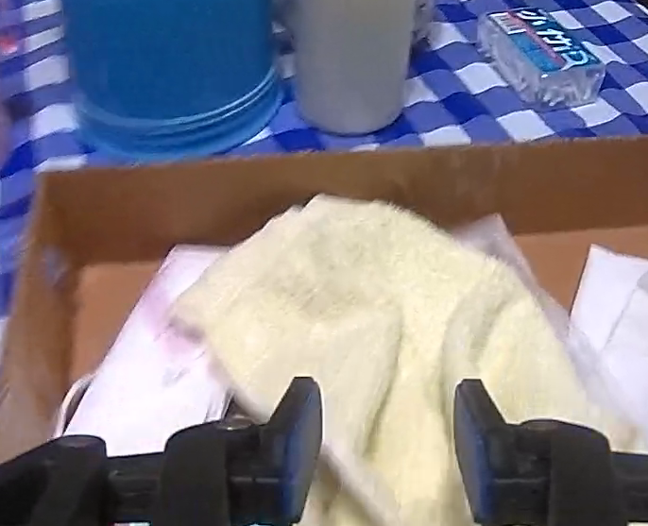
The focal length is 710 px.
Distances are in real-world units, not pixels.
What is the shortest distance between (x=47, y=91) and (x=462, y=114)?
0.27 meters

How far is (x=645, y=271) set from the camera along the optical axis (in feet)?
0.94

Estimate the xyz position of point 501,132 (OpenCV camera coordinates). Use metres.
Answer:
(0.108, -0.080, 0.416)

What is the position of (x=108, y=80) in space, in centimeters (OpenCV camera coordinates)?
(-11.9, -9.7, 36.3)

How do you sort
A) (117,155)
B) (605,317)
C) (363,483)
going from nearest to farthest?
(363,483), (605,317), (117,155)

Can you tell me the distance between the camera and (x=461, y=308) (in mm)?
266

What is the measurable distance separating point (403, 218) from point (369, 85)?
0.12 meters

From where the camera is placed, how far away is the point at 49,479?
8.6 cm

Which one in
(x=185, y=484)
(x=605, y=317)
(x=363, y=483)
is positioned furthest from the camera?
(x=605, y=317)

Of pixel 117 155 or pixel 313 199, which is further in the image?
pixel 117 155

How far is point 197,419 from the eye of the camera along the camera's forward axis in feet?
0.85

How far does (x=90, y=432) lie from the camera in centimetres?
25.4

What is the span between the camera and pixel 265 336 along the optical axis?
276 mm

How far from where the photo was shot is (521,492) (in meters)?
0.10

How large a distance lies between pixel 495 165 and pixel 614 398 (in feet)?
0.39

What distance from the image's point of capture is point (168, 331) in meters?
0.29

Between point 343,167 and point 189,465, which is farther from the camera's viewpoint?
point 343,167

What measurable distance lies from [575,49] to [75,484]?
431 millimetres

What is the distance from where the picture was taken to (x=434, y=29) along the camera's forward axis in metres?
0.49

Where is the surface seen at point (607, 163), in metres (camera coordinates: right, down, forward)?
(0.137, -0.048, 0.321)

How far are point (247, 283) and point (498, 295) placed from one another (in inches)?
4.03

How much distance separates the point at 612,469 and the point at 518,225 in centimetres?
26.8
